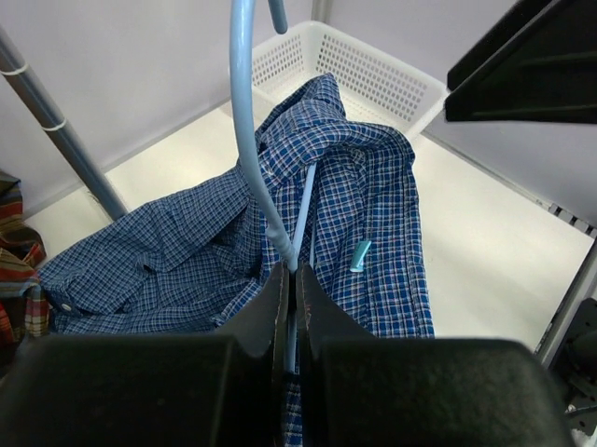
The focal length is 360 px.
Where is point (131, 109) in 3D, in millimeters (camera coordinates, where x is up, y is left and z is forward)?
(207, 298, 636)

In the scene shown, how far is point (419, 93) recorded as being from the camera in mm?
707

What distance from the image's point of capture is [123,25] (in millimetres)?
538

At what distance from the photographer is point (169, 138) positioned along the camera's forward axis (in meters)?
0.70

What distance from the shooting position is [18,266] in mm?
454

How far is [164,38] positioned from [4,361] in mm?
683

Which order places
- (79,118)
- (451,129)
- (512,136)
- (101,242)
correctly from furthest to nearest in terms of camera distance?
(451,129) → (512,136) → (79,118) → (101,242)

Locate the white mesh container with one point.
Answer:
(373, 72)

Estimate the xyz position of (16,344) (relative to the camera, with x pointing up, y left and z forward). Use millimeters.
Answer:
(-11, 27, 34)

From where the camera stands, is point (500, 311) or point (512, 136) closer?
point (500, 311)

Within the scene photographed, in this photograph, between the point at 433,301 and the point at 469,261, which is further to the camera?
the point at 469,261

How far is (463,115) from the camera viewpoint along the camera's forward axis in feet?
0.60

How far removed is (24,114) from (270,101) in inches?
14.26

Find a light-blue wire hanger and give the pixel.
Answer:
(245, 140)

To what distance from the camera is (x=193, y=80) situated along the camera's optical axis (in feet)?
2.30

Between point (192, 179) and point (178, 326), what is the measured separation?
0.31 metres

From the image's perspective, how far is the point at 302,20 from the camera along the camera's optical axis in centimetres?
82.6

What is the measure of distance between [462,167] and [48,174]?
0.74 meters

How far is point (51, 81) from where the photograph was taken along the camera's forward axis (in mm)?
511
